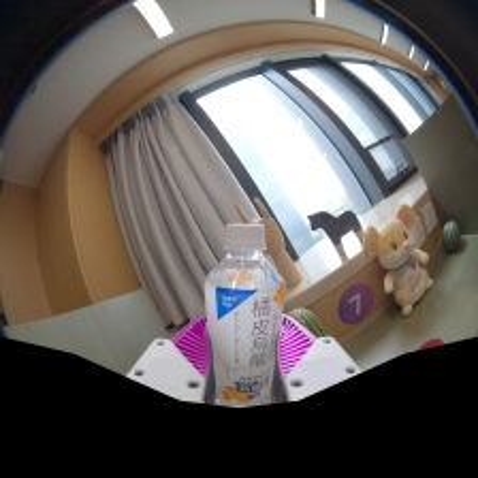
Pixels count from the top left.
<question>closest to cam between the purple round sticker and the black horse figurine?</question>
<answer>purple round sticker</answer>
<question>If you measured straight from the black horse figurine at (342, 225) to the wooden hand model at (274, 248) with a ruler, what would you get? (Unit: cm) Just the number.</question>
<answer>21.0</answer>
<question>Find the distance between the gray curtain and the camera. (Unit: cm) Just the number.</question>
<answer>76.4</answer>
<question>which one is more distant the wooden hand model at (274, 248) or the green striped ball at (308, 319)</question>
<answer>wooden hand model</answer>
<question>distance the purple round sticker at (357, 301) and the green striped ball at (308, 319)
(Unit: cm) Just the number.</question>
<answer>17.4</answer>
